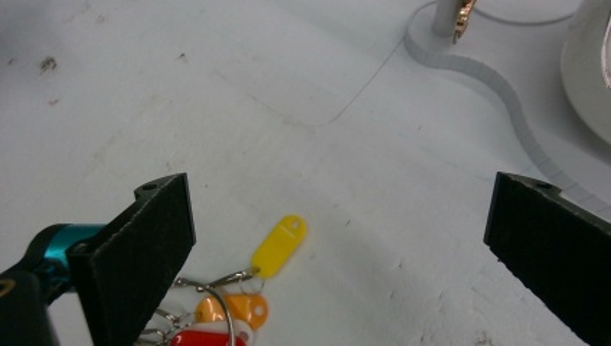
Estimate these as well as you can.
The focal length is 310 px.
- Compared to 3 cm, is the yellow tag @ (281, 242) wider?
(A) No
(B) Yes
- A
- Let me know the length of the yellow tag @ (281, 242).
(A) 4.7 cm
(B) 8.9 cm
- A
